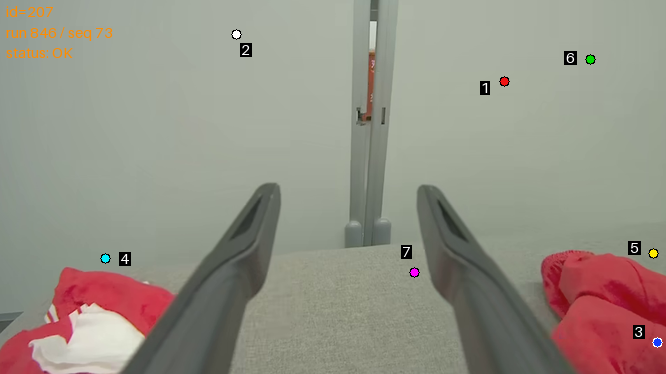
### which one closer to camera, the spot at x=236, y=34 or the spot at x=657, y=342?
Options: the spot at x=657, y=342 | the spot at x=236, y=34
the spot at x=657, y=342

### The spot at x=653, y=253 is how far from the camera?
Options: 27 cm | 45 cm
45 cm

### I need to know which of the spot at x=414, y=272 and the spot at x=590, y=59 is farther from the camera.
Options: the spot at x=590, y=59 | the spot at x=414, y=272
the spot at x=590, y=59

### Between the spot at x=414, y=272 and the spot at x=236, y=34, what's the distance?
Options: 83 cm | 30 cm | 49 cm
49 cm

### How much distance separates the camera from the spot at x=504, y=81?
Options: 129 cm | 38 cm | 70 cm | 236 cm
70 cm

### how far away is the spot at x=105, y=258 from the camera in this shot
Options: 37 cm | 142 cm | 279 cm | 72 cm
72 cm

